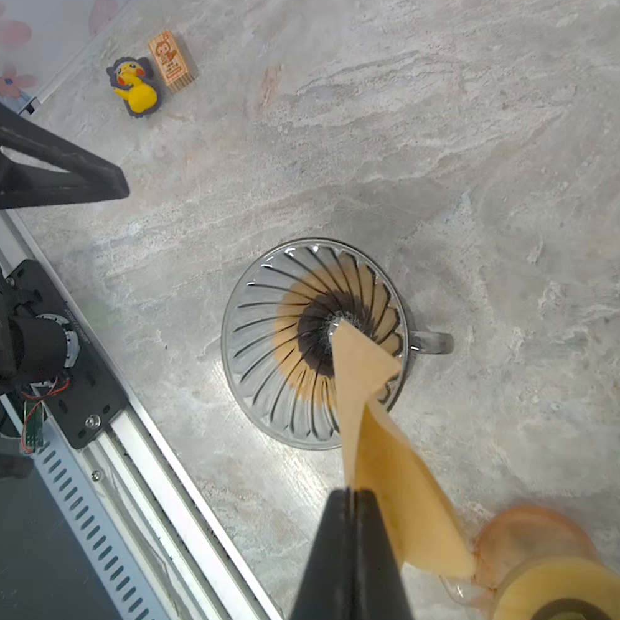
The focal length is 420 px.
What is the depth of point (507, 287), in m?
0.385
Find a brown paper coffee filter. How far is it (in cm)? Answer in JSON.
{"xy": [549, 579], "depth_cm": 25.9}
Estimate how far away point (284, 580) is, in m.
0.384
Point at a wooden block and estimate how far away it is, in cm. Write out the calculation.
Location: (164, 48)
Endpoints: (156, 35), (182, 87)
Size in the image = √((182 - 156)² + (87 - 35)²) = 58 px
Actual size ≈ 6.6 cm
Distance = focal length · actual size / size in the image = 420 · 6.6 / 58 = 47.8 cm
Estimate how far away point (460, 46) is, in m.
0.425
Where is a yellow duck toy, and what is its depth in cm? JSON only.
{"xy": [130, 74], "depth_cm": 44.8}
